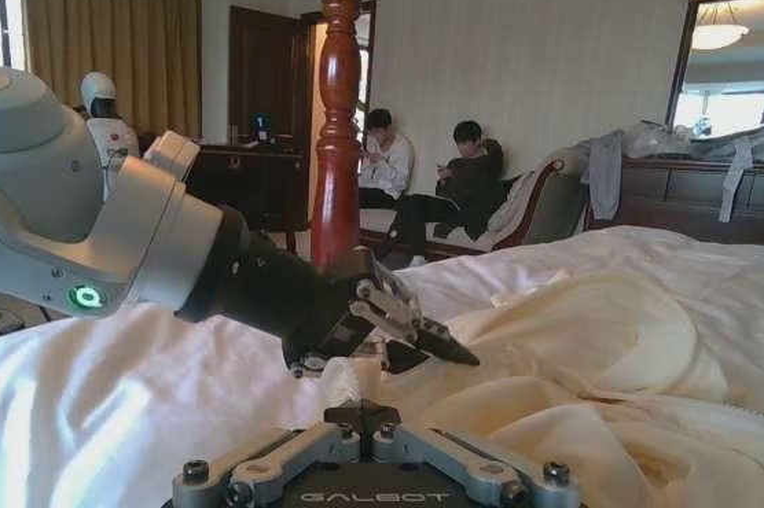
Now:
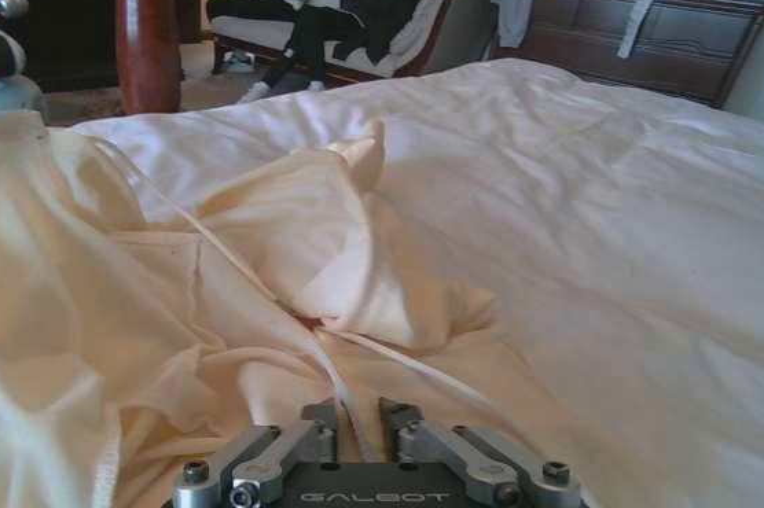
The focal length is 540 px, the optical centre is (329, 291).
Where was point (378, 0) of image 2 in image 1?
[472, 187]
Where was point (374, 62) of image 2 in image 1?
[473, 238]
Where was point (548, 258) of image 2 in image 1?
[756, 377]
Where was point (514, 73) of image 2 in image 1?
[632, 237]
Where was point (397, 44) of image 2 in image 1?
[495, 222]
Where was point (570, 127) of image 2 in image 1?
[714, 276]
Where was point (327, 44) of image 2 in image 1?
[428, 225]
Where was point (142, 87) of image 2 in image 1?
[330, 256]
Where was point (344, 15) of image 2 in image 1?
[441, 201]
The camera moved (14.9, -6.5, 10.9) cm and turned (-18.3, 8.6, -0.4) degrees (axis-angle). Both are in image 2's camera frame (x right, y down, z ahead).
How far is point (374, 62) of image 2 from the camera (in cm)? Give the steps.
In image 1: (473, 238)
Lens distortion: small
Without the rotation = (473, 238) rotated by (18.3, -8.6, 0.4) degrees = (398, 57)
Parallax in x = 398 − 374 = 24 px
Pixels from centre = 398 − 329 = 69 px
Depth = (focal length × move right − pixels from centre × move ahead) / parallax = (540 × 14.9 − 69 × 10.9) / 24 = (8046 − 752.1) / 24 = 7293.9 / 24 = 303.9 cm
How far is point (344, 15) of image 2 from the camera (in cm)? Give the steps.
In image 1: (441, 201)
Lens distortion: small
Without the rotation = (441, 201) rotated by (18.3, -8.6, 0.4) degrees = (367, 11)
Parallax in x = 367 − 344 = 23 px
Pixels from centre = 367 − 329 = 38 px
Depth = (focal length × move right − pixels from centre × move ahead) / parallax = (540 × 14.9 − 38 × 10.9) / 23 = (8046 − 414.2) / 23 = 7631.8 / 23 = 331.8 cm
